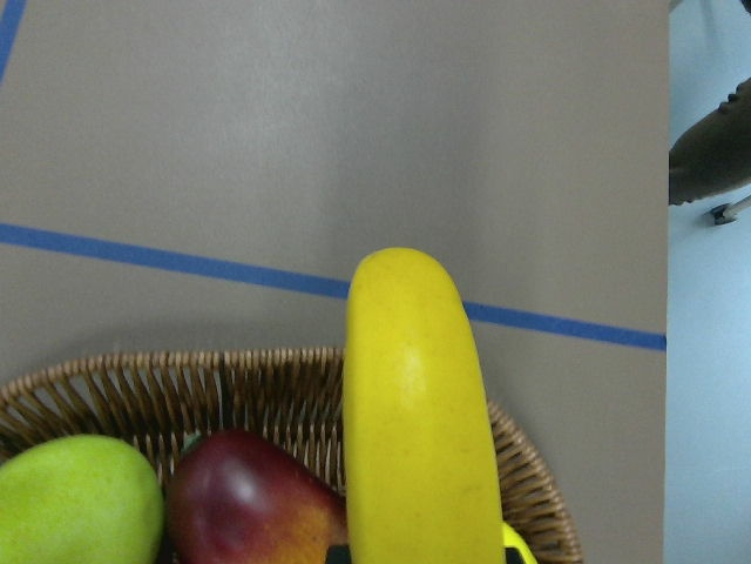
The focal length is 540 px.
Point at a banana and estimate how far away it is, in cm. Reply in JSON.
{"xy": [424, 492], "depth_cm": 12.0}
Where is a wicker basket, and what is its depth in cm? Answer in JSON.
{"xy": [144, 398], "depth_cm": 27.0}
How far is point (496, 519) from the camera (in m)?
0.128
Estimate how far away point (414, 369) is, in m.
0.131
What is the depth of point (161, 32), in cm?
34.9
